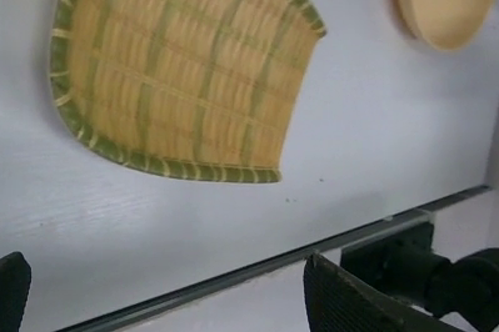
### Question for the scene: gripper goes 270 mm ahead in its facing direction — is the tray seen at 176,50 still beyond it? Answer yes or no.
No.

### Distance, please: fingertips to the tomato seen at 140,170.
I can't answer that: there isn't a tomato in the photo.

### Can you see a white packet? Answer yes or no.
No.

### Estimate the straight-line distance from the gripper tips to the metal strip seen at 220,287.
270 mm.

